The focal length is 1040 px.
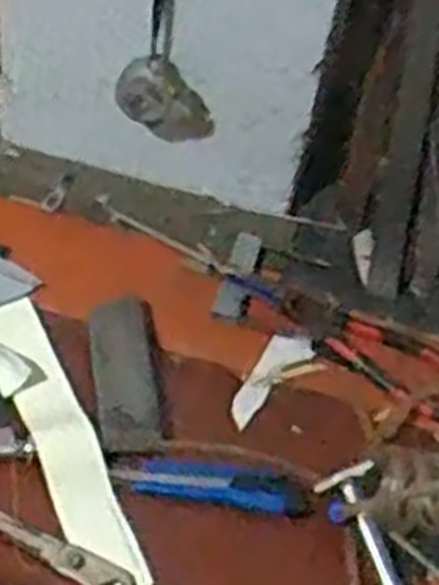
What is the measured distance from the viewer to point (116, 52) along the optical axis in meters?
0.990

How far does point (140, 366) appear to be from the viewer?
2.996 feet

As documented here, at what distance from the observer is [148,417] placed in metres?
0.876

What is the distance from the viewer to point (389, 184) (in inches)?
42.08

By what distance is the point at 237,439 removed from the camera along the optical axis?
2.955 ft

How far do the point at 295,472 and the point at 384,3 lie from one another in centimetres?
42.7

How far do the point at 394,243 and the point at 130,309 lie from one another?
0.951ft

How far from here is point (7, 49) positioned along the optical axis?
1023mm

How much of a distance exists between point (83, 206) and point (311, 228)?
0.771ft

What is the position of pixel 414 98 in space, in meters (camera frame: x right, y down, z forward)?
(0.191, -0.190, 1.013)

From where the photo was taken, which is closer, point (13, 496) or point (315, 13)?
point (13, 496)

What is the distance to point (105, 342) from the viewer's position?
908 millimetres

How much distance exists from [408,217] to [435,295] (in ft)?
0.270

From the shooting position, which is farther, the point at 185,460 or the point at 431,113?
the point at 431,113

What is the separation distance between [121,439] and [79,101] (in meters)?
0.368

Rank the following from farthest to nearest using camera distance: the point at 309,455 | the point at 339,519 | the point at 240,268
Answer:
the point at 240,268, the point at 309,455, the point at 339,519

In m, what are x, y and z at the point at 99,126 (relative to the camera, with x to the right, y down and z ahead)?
(-0.124, -0.171, 1.058)

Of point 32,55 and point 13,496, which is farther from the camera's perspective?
point 32,55

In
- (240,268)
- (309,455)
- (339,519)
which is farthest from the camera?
(240,268)

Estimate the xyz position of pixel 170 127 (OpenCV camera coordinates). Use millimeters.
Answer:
(-48, -162, 1013)

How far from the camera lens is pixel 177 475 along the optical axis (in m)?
0.853

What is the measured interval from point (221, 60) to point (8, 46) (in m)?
0.222

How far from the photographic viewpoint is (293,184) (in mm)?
1065
